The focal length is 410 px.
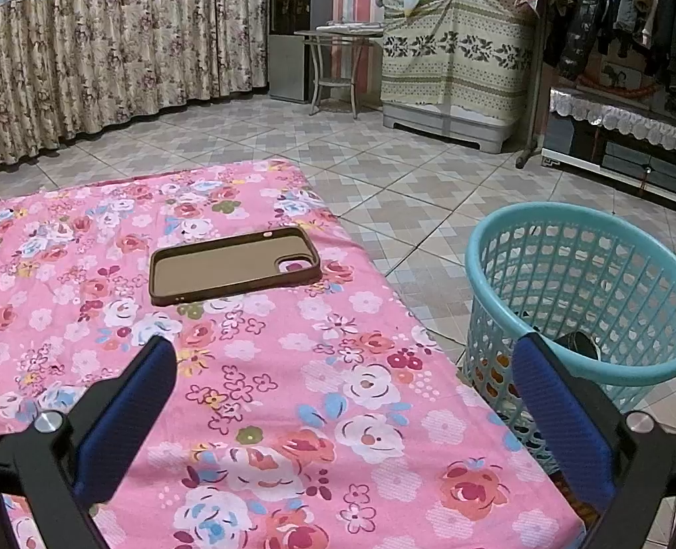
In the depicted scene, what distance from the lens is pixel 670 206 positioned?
1575 millimetres

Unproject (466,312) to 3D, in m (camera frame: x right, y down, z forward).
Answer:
(0.334, 0.106, 1.036)

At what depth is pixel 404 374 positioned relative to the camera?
10.77 inches

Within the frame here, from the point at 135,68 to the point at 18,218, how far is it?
2.34 m

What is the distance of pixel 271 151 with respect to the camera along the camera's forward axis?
195.1 cm

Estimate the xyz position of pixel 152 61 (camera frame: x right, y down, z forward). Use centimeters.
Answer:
(-125.8, -138.0, 225.1)

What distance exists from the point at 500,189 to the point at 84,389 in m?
1.73

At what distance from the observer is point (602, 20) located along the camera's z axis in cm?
126.5

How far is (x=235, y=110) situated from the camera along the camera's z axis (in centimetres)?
263.1

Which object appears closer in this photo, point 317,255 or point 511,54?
point 317,255

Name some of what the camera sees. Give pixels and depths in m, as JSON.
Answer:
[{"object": "teal plastic basket", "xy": [587, 292], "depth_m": 0.437}]

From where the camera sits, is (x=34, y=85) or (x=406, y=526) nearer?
(x=406, y=526)

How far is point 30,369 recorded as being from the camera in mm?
246

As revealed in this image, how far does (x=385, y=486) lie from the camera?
20.5 centimetres

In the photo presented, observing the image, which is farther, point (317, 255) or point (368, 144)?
point (368, 144)

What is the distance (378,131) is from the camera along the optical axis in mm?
2233

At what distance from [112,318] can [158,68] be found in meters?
2.66

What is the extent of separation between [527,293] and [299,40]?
274.2 cm
